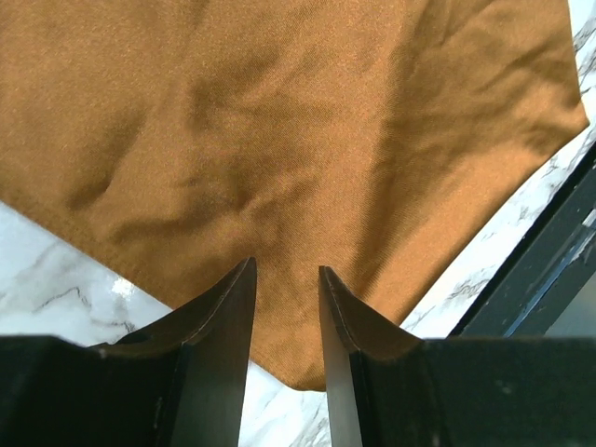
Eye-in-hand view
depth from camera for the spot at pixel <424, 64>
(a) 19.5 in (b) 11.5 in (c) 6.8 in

c

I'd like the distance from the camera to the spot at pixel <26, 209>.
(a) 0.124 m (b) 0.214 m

a

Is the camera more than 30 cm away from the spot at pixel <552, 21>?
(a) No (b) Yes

a

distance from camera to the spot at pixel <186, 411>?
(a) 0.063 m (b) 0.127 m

a

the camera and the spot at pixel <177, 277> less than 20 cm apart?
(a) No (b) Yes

b

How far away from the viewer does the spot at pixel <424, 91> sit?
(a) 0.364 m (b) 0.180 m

b

